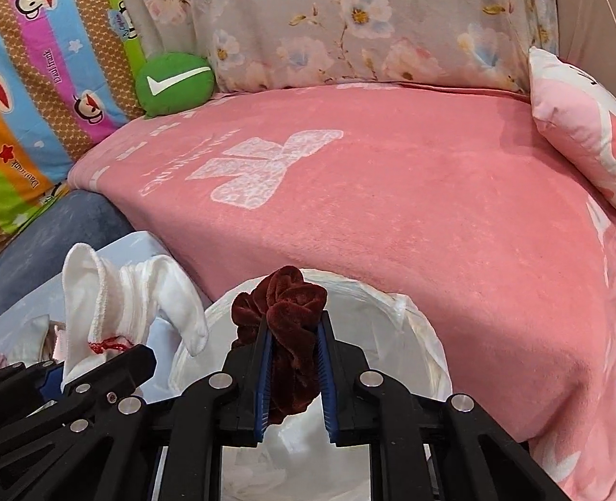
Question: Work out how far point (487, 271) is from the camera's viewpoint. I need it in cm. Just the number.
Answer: 25.7

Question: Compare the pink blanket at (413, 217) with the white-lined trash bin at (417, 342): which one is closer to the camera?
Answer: white-lined trash bin

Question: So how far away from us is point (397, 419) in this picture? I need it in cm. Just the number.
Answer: 6.3

